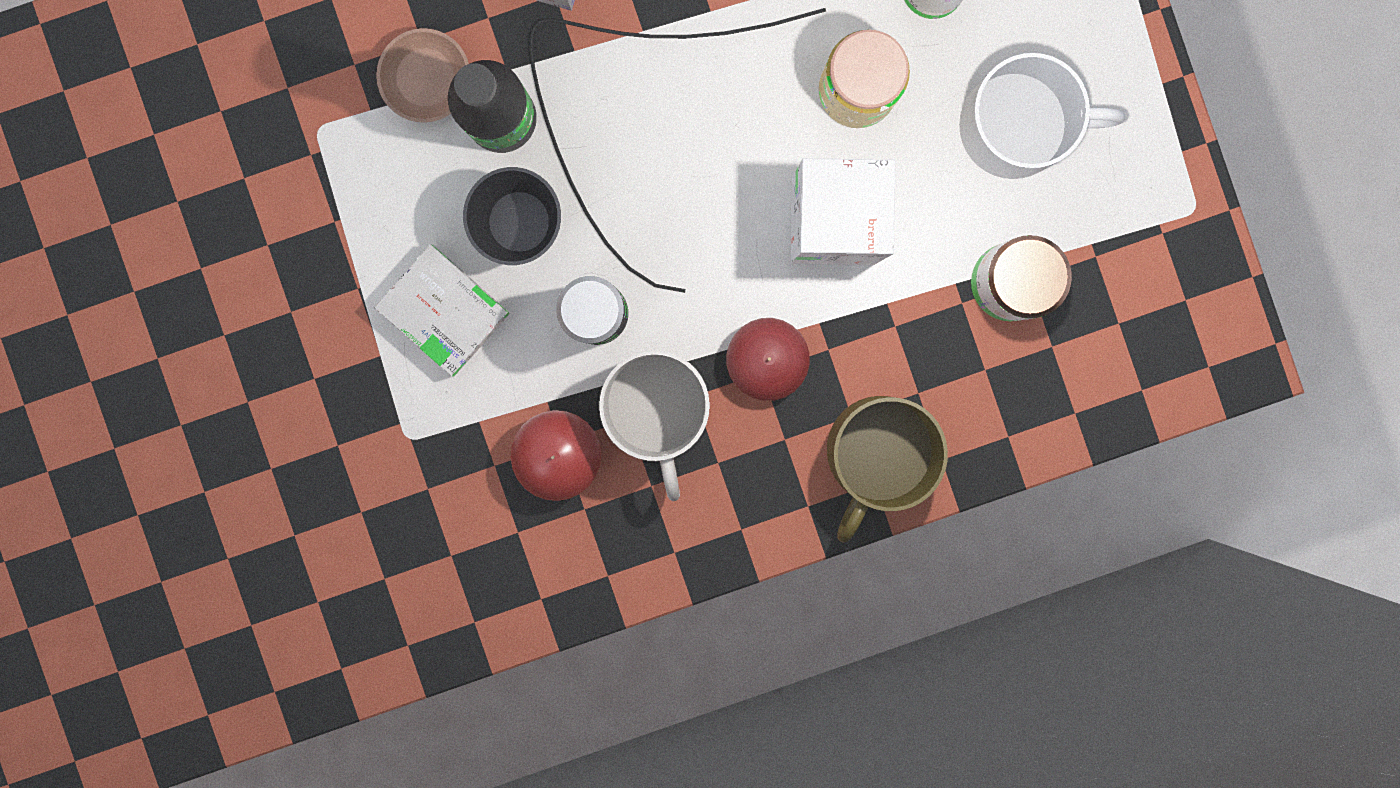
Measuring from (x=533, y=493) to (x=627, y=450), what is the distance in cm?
11.1

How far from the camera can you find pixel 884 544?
2611 millimetres

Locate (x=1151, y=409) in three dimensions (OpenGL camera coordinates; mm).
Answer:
(381, -13, -1925)

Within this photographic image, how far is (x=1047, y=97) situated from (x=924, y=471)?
1.086 ft

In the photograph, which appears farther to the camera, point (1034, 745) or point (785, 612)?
point (785, 612)

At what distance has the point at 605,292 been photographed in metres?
1.79

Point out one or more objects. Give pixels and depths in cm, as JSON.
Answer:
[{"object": "bowl", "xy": [419, 74], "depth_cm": 191.7}, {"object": "mug", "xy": [655, 409], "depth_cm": 192.1}]

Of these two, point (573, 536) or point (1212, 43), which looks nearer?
point (573, 536)

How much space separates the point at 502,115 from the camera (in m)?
1.76

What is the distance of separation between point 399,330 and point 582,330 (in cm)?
19.0

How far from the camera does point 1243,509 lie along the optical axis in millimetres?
2611

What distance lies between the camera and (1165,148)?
1922 millimetres

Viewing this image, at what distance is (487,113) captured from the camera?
5.730 feet

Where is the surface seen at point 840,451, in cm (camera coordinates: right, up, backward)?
(11.8, -4.8, -192.2)

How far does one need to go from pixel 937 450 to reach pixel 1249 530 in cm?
86.4

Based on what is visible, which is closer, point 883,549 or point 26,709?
point 26,709

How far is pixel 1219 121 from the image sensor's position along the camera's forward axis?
8.549ft

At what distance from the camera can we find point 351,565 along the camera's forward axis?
6.321 ft
